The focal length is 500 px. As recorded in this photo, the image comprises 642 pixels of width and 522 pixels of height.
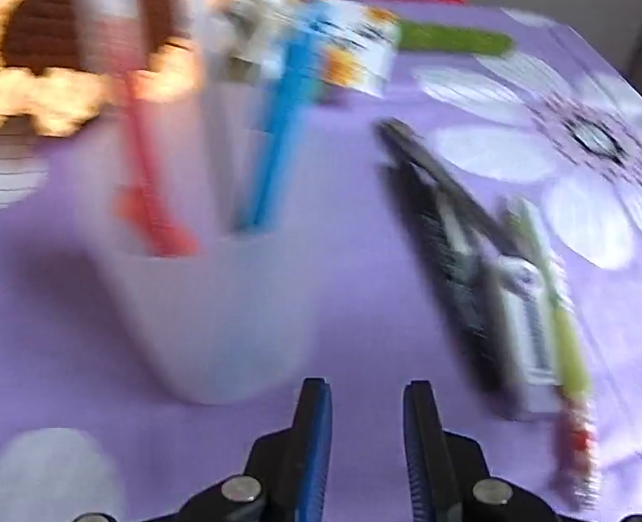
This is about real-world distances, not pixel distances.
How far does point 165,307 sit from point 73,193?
165 mm

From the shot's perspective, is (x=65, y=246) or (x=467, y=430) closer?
(x=467, y=430)

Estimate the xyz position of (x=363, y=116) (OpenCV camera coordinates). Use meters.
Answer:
(0.026, -0.092, 0.305)

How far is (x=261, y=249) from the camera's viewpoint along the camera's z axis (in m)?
0.127

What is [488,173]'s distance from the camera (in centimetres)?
28.3

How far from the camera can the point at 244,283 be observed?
132 millimetres

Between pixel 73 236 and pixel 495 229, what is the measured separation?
0.694 feet

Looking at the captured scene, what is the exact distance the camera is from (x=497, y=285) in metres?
0.215

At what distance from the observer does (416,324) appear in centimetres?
21.5

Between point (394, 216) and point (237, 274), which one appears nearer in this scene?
point (237, 274)

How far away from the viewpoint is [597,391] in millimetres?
197

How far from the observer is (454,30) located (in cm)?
35.8

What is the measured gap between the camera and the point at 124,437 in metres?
0.174

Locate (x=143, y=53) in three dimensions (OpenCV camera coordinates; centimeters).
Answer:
(-11.0, -12.5, 26.9)

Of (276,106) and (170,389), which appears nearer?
(276,106)

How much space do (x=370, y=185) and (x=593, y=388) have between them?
0.155 metres
